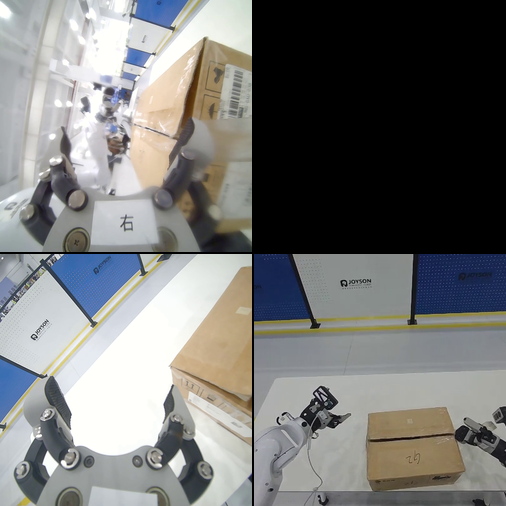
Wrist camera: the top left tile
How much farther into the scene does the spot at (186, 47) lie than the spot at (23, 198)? 10.4 cm
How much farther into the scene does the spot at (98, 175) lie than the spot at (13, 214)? 34.1 cm
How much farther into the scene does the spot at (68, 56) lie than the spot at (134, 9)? 285.0 cm
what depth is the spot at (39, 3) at 334.5 cm
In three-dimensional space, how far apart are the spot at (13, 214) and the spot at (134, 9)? 362.5 cm
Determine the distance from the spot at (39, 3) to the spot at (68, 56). 212.1 cm
